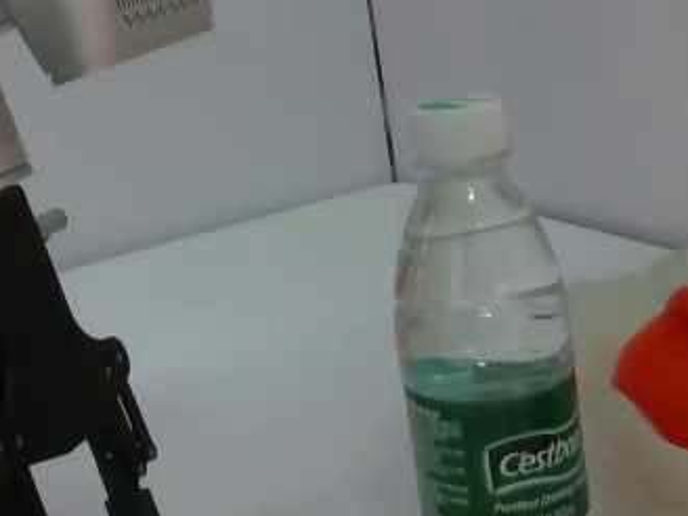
Need the farther of pixel (361, 372) and the bottle seen at (491, 412) from the camera. Answer: Pixel (361, 372).
How far is the bottle seen at (491, 412) from pixel (38, 112)? Answer: 604 mm.
So how far away from us is pixel (496, 189) in this picture? Answer: 423 mm.
Depth-wise, pixel (619, 301) or pixel (74, 19): which comes first? Answer: Pixel (74, 19).
Is pixel (38, 112) at less than 450 mm from the camera? Reply YES or NO. Answer: NO.
how far pixel (311, 89) from pixel (496, 189) Answer: 622 mm.
